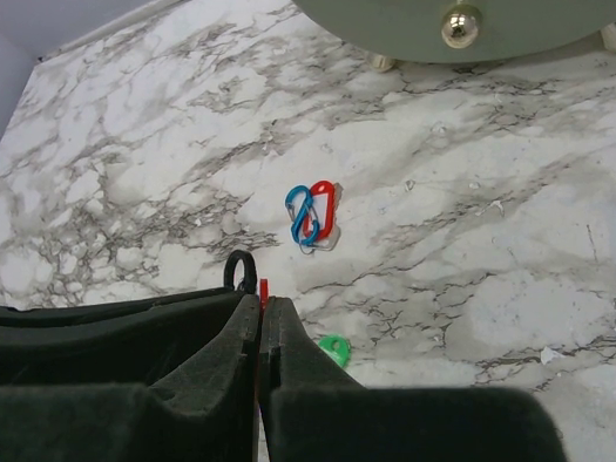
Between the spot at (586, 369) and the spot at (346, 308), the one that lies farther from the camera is the spot at (346, 308).
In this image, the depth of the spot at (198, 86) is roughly forty-eight centimetres.
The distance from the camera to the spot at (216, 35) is fifty centimetres.
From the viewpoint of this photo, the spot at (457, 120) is thirty-two centimetres away.
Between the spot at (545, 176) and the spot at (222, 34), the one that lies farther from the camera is the spot at (222, 34).
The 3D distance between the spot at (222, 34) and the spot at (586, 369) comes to forty-five centimetres.
